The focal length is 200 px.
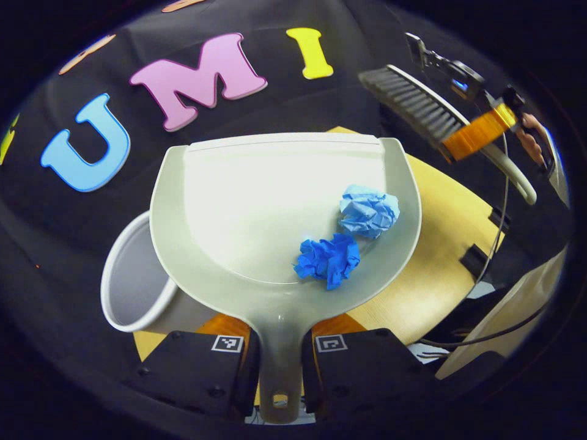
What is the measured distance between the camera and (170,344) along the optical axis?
0.053 m

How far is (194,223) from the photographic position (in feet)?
0.441

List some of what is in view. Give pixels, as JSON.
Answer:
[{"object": "light blue paper ball", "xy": [369, 211]}, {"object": "white dustpan", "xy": [254, 201]}, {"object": "white garbage bin", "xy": [131, 287]}, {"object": "dark blue paper ball", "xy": [328, 259]}]

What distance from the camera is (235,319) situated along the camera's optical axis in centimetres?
9.3

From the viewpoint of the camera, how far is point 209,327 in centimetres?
8.3

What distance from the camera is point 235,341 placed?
6.5cm

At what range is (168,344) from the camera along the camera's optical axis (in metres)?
0.053

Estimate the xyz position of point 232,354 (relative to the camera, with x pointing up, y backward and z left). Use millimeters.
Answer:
(-61, -57, 23)

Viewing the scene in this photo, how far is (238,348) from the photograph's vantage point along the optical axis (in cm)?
6.2

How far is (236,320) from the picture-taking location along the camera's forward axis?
0.092 m
